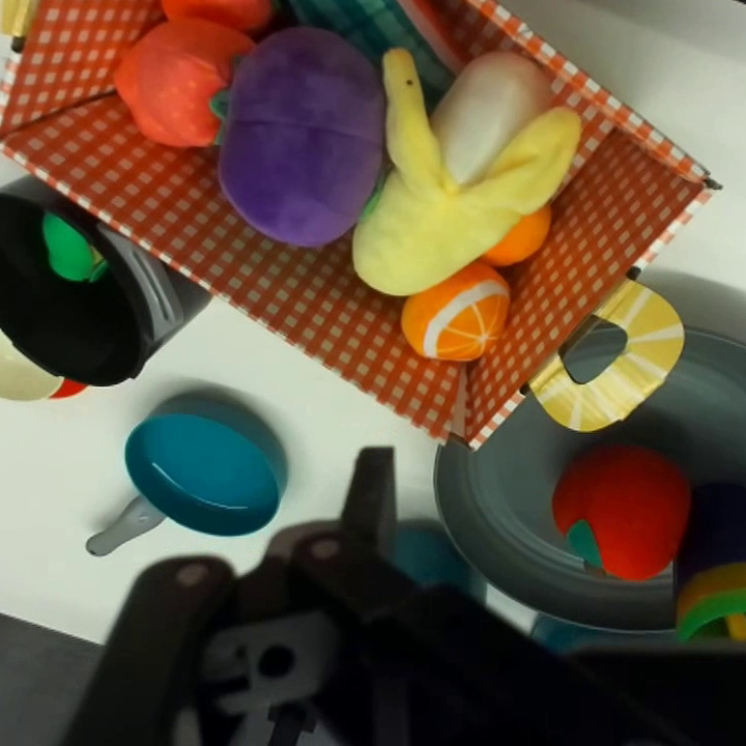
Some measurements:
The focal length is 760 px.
The straight-line distance between the box near (270, 295) and the fruit near (623, 511) is 23 centimetres.
Measured in 3D, the distance from the yellow half-peeled banana near (426, 233) to the purple plush eggplant near (302, 140) is 6 centimetres.
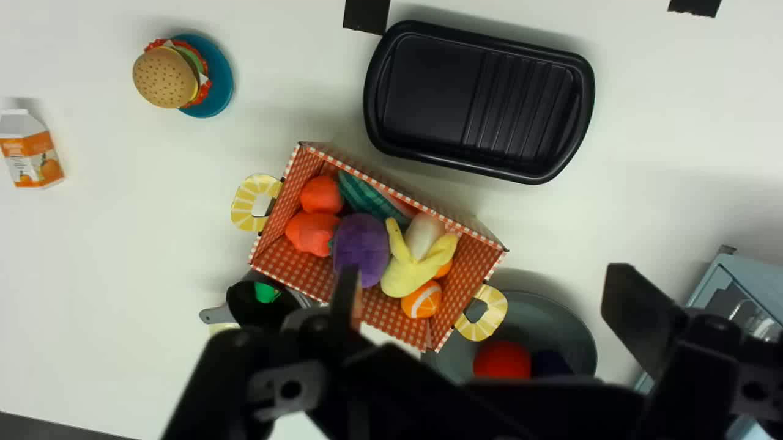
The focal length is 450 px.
The straight-line distance between the black tray near (428, 91) and the orange-and-white carton near (32, 153) is 53 centimetres.
Measured in 3D, the distance from the toy burger near (166, 78) to the orange slice-marked ball near (422, 299) is 40 centimetres.
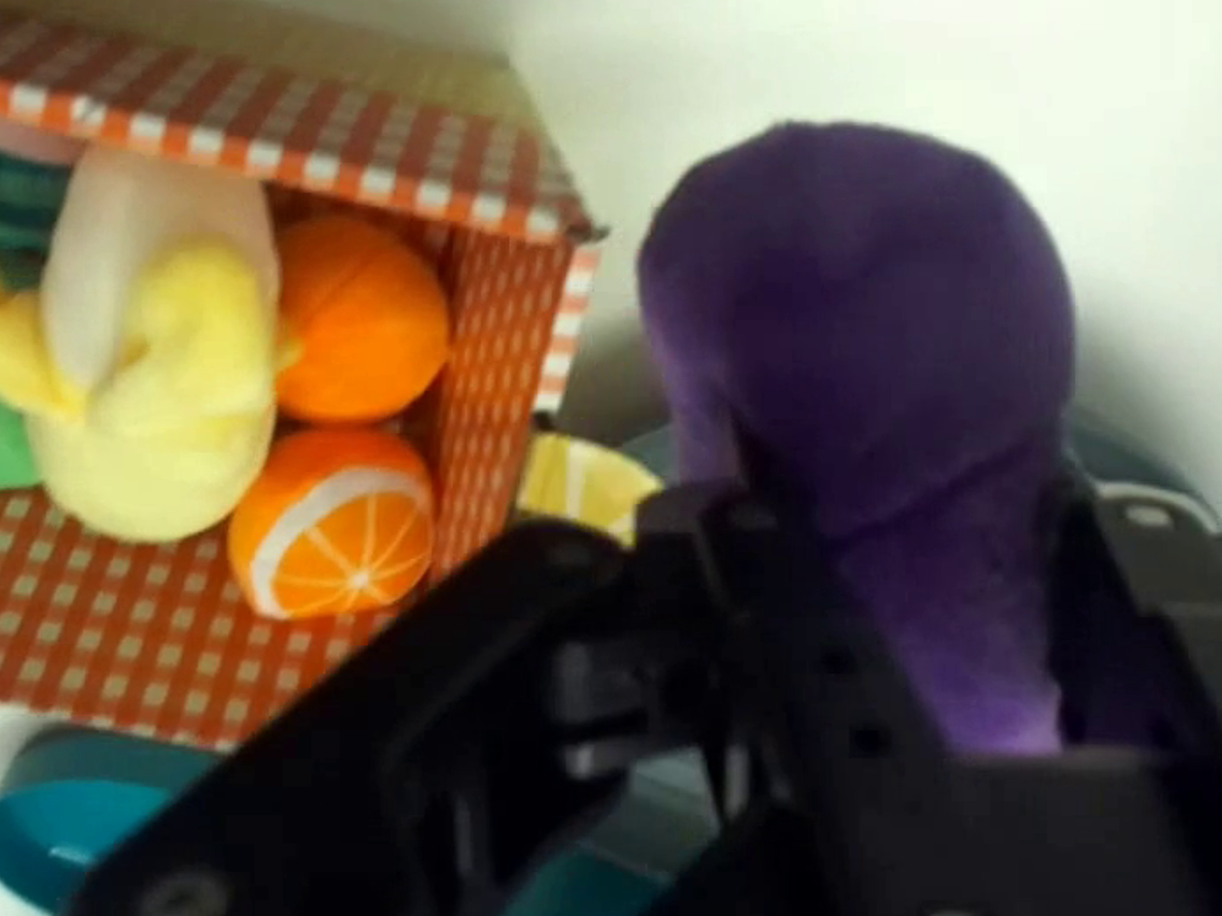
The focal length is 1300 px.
The straight-line distance between the plush banana near (152, 451) and the red-checkered box near (75, 628) is 10 centimetres.
Measured in 3D, the distance from the round orange toy near (365, 320) to the yellow fruit slice near (586, 483) is 9 centimetres.
